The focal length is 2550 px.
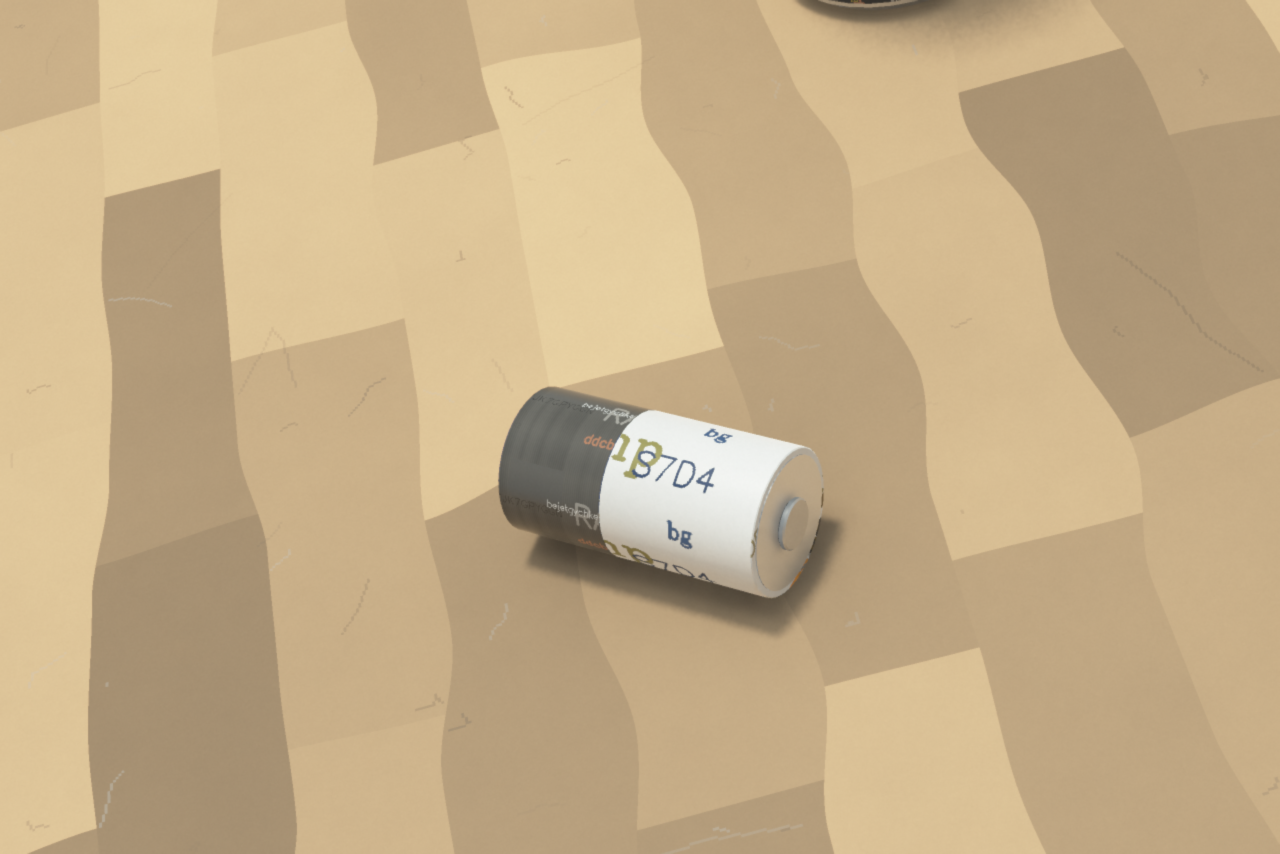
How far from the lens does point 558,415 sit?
17.13 inches

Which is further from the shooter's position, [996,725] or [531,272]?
[531,272]

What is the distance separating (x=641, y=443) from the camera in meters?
0.43

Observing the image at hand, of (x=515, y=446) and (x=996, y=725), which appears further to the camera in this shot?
(x=515, y=446)

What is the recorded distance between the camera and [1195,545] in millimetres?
419

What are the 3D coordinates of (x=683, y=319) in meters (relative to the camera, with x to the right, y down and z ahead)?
(0.008, -0.020, 0.482)

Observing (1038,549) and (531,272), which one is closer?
(1038,549)

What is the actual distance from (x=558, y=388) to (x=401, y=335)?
0.06 m

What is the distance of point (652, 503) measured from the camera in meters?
0.42

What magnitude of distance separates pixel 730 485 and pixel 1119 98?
0.13 m

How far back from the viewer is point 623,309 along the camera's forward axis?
48.7 centimetres

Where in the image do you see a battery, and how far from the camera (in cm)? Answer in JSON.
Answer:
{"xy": [662, 490], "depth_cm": 42.1}

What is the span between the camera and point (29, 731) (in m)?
0.45

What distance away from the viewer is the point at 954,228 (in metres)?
0.48

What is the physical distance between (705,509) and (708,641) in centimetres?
2.5

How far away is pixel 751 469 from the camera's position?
1.367 feet

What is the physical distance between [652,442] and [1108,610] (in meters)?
0.08

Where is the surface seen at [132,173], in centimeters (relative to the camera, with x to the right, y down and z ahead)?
(-11.0, -5.5, 55.1)
